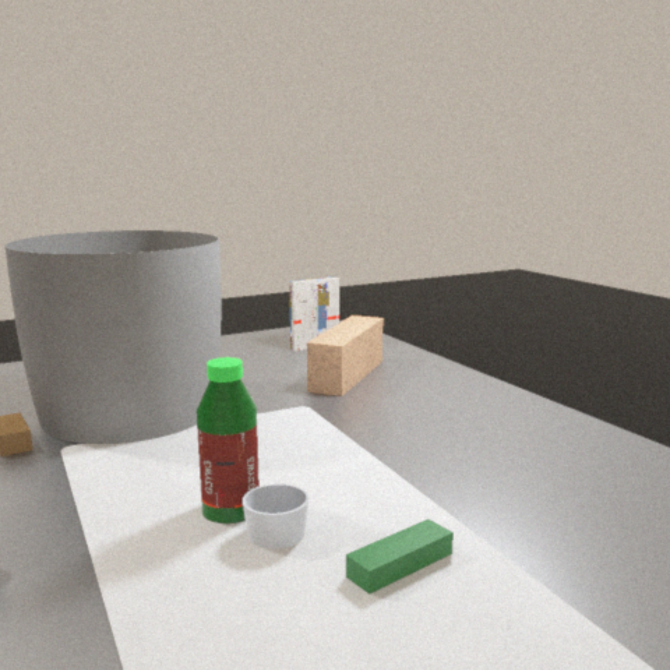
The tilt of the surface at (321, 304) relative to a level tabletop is 90°.
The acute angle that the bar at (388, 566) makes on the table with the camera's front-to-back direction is 53°.
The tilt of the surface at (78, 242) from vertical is 0°.
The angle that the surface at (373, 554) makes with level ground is 0°.
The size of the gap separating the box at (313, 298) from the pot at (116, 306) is 22.1 cm.
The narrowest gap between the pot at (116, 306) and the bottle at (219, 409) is 16.2 cm.
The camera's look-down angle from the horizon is 14°.
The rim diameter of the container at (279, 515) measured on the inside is 5.1 cm.
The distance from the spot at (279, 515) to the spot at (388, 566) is 9.9 cm.
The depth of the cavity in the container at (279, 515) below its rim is 2.8 cm.
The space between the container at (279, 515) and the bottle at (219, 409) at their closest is 0.9 cm.
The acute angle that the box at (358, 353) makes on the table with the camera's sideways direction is 68°.
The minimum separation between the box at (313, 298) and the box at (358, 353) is 8.3 cm.
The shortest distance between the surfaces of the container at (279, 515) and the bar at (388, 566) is 6.0 cm.
